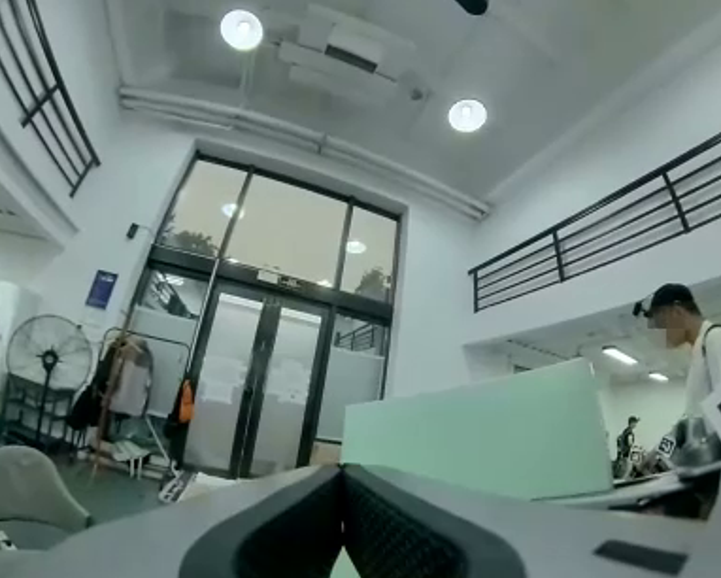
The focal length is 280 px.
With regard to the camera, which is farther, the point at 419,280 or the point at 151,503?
the point at 419,280

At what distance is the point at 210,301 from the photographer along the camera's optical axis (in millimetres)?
3168

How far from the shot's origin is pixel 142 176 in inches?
119.94

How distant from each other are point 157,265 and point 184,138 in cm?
189.7

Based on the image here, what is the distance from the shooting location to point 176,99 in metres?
3.084

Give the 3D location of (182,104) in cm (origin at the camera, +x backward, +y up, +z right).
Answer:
(-318.8, 260.9, -235.3)

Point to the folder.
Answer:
(480, 420)

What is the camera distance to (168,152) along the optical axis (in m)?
3.294

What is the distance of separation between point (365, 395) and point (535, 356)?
10.732 feet

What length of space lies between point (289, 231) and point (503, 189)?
3398 millimetres

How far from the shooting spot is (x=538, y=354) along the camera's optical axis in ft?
15.491

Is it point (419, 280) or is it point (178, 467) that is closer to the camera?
point (178, 467)

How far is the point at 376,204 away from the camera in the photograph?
459.2 centimetres

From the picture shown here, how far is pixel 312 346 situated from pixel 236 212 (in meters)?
2.142

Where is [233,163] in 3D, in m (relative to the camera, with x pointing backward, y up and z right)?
(-3.941, 1.943, -1.875)

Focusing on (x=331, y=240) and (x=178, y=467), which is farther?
(x=331, y=240)

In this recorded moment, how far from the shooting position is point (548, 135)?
11.811ft

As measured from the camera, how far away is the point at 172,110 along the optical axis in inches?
125.73
